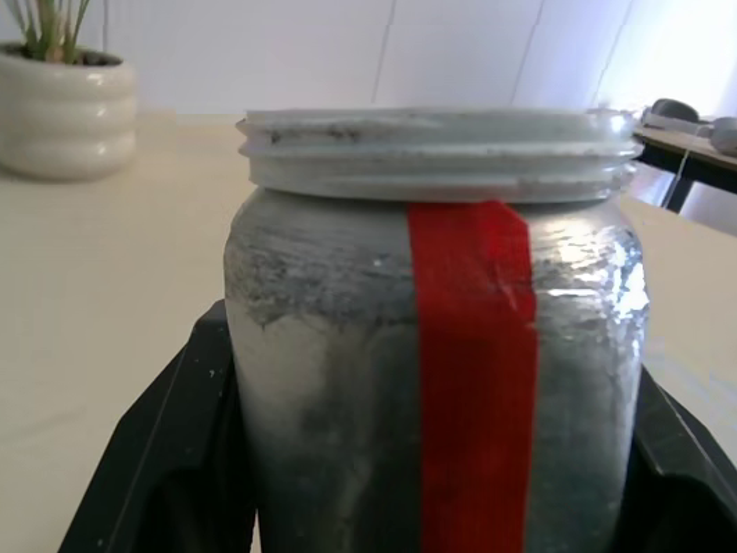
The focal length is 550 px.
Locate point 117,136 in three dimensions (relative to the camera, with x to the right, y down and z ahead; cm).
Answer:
(-18.7, -10.4, 39.9)

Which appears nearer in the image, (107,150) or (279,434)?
(279,434)

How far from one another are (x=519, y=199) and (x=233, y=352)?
0.037 meters

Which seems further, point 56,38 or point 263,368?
point 56,38

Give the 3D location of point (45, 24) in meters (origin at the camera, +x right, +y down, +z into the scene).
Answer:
(-0.241, -0.188, 0.395)

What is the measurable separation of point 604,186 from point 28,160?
40.6 cm

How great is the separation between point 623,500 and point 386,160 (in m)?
0.046

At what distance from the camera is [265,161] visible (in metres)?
0.061

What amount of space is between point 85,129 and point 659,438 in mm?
417

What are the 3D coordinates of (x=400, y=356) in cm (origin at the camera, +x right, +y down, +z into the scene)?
(0.3, 0.8, 5.5)

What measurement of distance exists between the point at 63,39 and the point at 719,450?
1.555 ft

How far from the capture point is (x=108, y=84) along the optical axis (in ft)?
1.245

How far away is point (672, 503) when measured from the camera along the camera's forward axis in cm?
5.9

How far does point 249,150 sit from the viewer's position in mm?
61

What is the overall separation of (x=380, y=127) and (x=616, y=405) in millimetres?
39

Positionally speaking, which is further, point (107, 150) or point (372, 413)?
point (107, 150)

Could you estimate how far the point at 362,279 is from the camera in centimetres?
5.6

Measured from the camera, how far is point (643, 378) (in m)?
0.072

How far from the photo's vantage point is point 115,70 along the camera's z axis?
14.99 inches

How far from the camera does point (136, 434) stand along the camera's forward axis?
60mm

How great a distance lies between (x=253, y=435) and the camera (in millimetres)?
64
